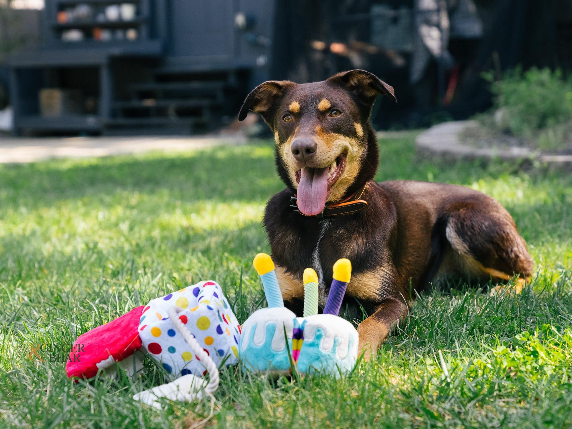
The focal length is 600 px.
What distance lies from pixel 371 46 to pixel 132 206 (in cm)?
681

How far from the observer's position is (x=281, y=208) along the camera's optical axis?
285cm

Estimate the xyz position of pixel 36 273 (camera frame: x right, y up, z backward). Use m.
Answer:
(-1.51, -0.36, -3.63)

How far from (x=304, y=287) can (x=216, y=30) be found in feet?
43.9

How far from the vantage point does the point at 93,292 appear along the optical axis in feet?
10.1

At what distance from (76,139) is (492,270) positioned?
12.5 m

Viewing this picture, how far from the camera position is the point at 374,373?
6.66 feet

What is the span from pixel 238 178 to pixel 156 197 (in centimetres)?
118

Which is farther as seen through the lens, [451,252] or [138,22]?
[138,22]

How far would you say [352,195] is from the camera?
109 inches

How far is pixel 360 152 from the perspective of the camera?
9.07 feet

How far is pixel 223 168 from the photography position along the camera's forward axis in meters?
7.95

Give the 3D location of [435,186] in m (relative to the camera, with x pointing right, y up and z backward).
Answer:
(0.88, 0.17, -3.50)

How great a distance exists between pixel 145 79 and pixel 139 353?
47.0ft

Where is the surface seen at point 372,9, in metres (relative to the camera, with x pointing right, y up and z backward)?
(1.62, 3.81, -11.04)

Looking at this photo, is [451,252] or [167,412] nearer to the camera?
[167,412]

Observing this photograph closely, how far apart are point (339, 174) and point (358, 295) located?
0.54 m

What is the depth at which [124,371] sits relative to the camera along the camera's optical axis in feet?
6.76

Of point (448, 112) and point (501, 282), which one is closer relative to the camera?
point (501, 282)

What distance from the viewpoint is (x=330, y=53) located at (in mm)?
11132

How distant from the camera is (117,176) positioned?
7692 millimetres

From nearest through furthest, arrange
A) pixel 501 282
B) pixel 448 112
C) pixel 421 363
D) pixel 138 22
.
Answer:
1. pixel 421 363
2. pixel 501 282
3. pixel 448 112
4. pixel 138 22

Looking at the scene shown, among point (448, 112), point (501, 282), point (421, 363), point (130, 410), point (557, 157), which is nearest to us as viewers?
point (130, 410)
